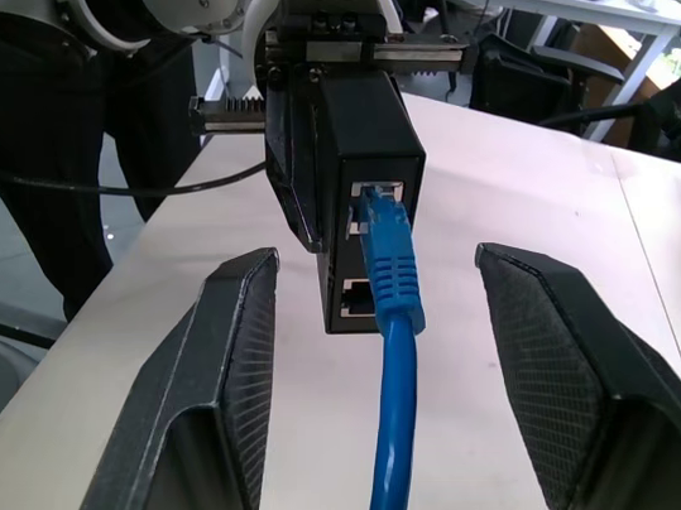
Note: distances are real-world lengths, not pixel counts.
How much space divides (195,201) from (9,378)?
0.218m

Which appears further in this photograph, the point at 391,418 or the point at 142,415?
the point at 391,418

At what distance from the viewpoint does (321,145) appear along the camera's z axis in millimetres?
133

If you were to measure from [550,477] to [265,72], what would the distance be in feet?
0.463

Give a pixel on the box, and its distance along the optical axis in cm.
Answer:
(350, 184), 12.1 cm

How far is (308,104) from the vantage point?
14.4 cm

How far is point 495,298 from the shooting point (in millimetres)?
97

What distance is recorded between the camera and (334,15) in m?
0.154

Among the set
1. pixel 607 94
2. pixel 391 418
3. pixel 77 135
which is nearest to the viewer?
pixel 391 418

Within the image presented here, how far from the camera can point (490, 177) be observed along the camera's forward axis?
505 millimetres

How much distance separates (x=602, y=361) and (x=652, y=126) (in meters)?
1.160

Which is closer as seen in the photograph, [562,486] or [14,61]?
[562,486]

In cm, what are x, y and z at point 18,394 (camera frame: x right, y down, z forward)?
(-17.2, 7.5, 26.1)

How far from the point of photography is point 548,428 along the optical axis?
0.074m

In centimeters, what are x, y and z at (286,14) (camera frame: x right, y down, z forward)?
(-1.7, -7.5, 15.3)

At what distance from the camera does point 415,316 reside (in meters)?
0.099

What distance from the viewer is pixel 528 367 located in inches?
3.19
